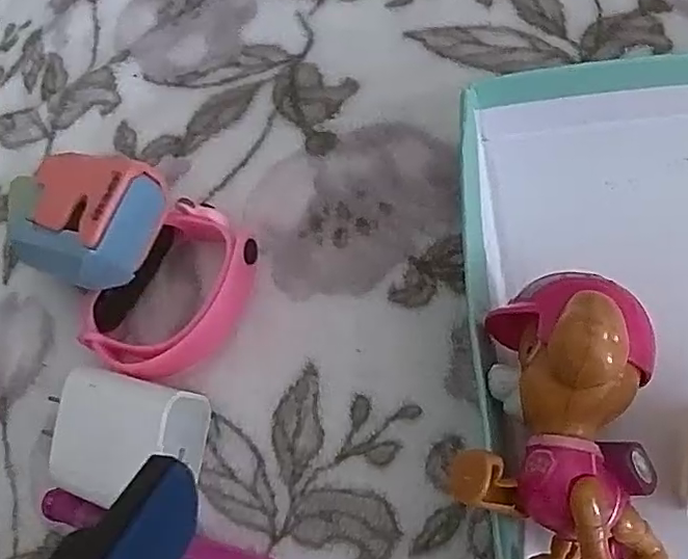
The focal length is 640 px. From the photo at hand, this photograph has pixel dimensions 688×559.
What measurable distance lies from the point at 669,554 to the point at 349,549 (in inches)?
3.64

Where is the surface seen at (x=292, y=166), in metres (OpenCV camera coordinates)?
(-0.018, -0.039, 0.219)

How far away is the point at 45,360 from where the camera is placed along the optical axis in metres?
0.226

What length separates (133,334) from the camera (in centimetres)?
21.8

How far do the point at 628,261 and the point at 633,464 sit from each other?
67 mm

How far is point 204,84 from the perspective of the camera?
24.2 centimetres

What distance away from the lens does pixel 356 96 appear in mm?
221

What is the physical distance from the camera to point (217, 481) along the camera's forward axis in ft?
0.636

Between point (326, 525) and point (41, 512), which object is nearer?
point (326, 525)

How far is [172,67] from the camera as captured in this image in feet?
0.820

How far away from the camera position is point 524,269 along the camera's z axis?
18.5cm

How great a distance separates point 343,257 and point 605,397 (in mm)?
99

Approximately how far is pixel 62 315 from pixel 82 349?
0.018 metres

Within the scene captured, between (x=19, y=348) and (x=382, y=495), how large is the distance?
0.155 m

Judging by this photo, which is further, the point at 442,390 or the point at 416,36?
the point at 416,36

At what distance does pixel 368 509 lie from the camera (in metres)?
0.179

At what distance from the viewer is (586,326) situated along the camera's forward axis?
129 mm

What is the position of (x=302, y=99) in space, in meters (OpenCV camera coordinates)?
(-0.016, -0.065, 0.226)

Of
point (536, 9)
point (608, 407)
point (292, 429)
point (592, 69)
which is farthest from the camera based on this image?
point (536, 9)

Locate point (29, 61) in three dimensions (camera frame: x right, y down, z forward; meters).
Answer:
(-0.162, -0.107, 0.281)

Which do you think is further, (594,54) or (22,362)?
(22,362)

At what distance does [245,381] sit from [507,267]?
0.293 ft

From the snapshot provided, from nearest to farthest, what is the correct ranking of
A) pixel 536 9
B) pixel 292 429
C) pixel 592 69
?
1. pixel 592 69
2. pixel 292 429
3. pixel 536 9
